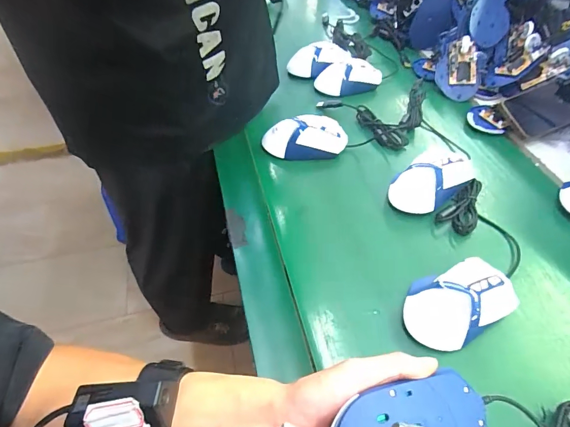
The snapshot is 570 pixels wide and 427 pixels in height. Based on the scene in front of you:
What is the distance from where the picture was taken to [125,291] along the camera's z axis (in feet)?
4.357

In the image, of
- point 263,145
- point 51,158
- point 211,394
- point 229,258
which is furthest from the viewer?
point 51,158

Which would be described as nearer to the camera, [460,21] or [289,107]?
[289,107]

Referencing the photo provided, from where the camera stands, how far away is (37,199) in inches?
68.36

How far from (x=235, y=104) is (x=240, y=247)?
0.244m

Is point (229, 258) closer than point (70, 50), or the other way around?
point (70, 50)

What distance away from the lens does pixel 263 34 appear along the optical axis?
0.655 m

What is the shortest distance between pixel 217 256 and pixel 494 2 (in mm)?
981

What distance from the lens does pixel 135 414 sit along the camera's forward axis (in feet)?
0.763

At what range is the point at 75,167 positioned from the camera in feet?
5.710

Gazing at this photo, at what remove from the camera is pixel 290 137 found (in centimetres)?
53.2

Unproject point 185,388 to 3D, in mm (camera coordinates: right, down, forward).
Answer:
(-78, 139, 282)

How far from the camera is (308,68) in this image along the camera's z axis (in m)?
0.710

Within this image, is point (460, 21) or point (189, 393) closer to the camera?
point (189, 393)

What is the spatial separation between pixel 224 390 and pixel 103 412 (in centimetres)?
8.3

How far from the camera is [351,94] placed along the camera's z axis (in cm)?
67.9

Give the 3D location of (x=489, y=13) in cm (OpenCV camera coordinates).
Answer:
(39.2, -38.2, 68.9)

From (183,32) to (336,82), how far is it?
1.015ft

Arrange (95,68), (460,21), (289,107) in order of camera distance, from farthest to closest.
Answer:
1. (460,21)
2. (289,107)
3. (95,68)

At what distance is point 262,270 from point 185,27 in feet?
0.990

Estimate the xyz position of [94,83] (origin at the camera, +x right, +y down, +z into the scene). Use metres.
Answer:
(-0.249, -0.169, 0.483)

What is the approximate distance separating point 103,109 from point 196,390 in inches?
16.45

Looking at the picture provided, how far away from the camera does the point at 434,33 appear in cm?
81.4
